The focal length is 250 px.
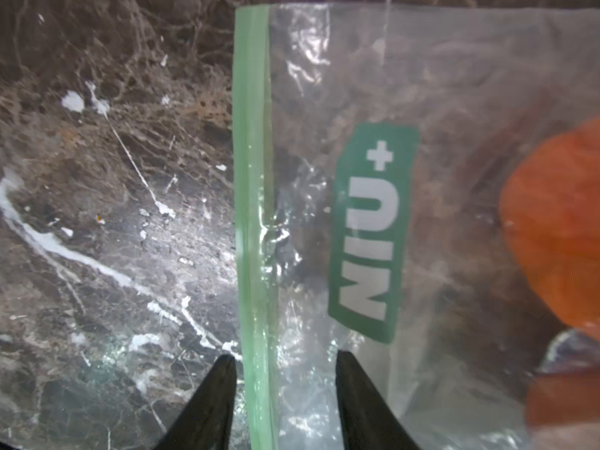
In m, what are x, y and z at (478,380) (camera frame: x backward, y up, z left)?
(-0.143, -0.079, -0.097)

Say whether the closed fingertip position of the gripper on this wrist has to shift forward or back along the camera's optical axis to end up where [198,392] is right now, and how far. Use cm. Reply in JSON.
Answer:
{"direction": "back", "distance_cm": 2.2}

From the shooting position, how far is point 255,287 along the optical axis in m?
0.125

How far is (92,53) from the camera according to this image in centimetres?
9.8

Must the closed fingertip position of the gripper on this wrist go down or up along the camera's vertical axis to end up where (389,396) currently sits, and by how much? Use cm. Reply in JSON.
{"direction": "down", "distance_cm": 4.0}

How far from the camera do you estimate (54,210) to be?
115 mm

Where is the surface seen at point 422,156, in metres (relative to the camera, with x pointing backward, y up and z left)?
(-0.111, 0.028, -0.052)

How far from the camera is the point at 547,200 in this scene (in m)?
0.116

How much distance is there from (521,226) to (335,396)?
124mm

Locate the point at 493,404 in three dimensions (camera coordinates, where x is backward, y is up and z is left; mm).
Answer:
(-147, -93, -107)

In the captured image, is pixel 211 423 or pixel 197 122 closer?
pixel 211 423

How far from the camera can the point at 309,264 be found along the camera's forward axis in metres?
0.124

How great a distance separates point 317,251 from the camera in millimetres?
122

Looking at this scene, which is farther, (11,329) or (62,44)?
(11,329)

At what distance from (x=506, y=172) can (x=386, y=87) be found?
0.204ft

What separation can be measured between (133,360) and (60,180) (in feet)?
0.317

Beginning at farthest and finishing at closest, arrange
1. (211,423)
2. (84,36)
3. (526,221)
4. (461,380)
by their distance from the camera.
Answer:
(461,380)
(526,221)
(84,36)
(211,423)

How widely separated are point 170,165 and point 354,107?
84 millimetres

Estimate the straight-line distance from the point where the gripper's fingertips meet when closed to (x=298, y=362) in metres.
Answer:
0.048

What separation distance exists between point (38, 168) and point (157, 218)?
0.189 ft

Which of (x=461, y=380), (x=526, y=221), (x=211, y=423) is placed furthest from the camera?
(x=461, y=380)

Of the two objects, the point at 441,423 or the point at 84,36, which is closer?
the point at 84,36

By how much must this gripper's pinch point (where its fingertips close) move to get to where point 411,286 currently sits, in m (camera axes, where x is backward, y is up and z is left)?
(-0.032, 0.022, -0.059)

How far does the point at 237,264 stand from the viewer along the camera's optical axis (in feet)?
0.402

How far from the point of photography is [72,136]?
0.348ft

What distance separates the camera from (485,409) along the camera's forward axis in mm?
148

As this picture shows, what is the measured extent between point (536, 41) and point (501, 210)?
0.061 m
